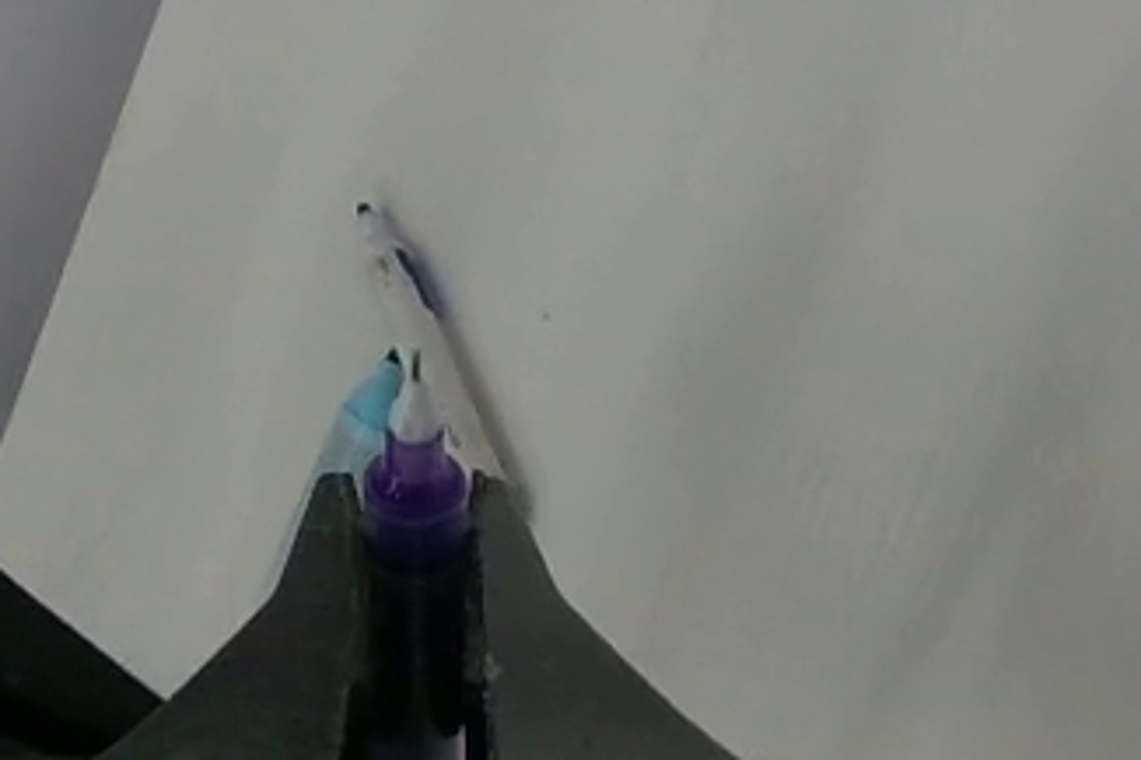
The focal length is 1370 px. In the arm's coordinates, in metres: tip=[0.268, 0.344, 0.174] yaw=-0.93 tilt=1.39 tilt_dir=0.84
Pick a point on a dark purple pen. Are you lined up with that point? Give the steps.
Dark purple pen: pixel (418, 527)
Where the gripper would land if lowered straight down: (1106, 679)
Error right in the picture ≈ 0.020 m (measured in the arm's xy plane; from this camera angle, the point appears left of the landing spot)
Error up in the picture ≈ -0.010 m (measured in the arm's xy plane; from this camera angle, the point appears above the landing spot)
Picture right, in the arm's axes = (cos(yaw), sin(yaw)) = (cos(-0.93), sin(-0.93)) = (0.598, -0.802)
Picture up, in the arm's axes = (-sin(yaw), cos(yaw)) = (0.802, 0.598)
Move = error right * picture right + error up * picture up = 0.020 * (0.598, -0.802) + (-0.010) * (0.802, 0.598) = (0.004, -0.022) m
Goal = tip + move = (0.268, 0.344) + (0.004, -0.022) = (0.272, 0.322) m
Distance to move = sqrt(0.004^2 + (-0.022)^2) = 0.022 m
Lined up (within 0.02 m)? 0.022 >= 0.02, so no
